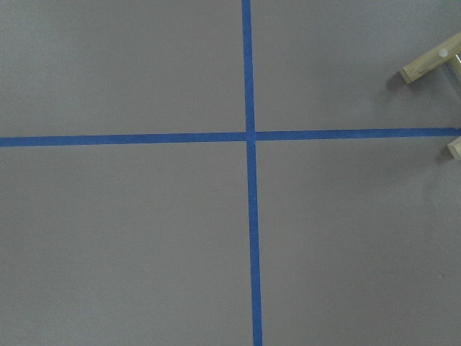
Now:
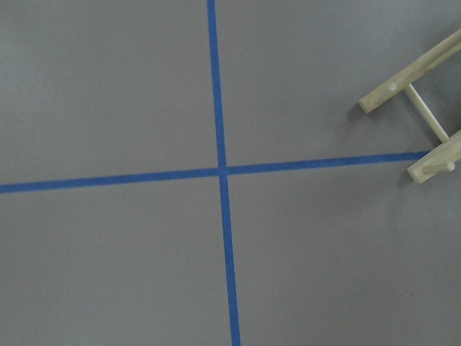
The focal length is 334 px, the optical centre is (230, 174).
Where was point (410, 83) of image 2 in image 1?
[457, 53]
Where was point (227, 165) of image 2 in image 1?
[256, 130]
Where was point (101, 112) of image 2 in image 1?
[124, 66]
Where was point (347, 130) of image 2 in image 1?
[386, 100]
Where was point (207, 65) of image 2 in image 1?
[240, 22]
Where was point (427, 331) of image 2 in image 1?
[457, 316]
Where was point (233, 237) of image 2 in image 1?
[259, 206]
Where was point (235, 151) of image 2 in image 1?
[265, 115]
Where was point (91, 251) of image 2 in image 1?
[108, 212]
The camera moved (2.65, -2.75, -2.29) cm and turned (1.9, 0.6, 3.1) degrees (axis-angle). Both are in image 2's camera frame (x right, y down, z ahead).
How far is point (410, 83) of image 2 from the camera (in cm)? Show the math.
In image 1: (457, 53)
Lens distortion: small
With the camera's turn undone = (457, 53) rotated by (-1.9, -0.6, -3.1) degrees = (443, 54)
Parallax in x = 443 − 410 = 33 px
Pixels from centre = 443 − 230 = 213 px
Depth = (focal length × move right − pixels from centre × move ahead) / parallax = (334 × 2.65 − 213 × (-2.29)) / 33 = (885.1 − (-487.77)) / 33 = 1372.87 / 33 = 41.6 cm
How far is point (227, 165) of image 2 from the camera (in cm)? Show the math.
In image 1: (256, 130)
Lens distortion: small
With the camera's turn undone = (256, 130) rotated by (-1.9, -0.6, -3.1) degrees = (250, 140)
Parallax in y = 140 − 165 = -25 px
Pixels from centre = 140 − 174 = -34 px
Depth = (focal length × move down − pixels from centre × move ahead) / parallax = (334 × (-2.75) − (-34) × (-2.29)) / (-25) = (-918.5 − 77.86) / (-25) = -996.36 / (-25) = 39.9 cm
